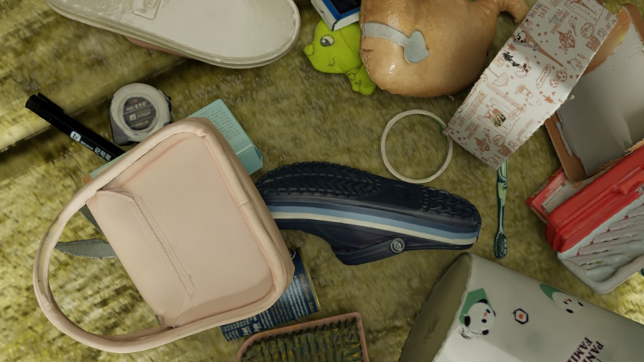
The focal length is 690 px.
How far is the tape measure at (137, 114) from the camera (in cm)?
75.3
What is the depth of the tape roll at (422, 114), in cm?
80.7
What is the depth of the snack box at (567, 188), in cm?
83.4
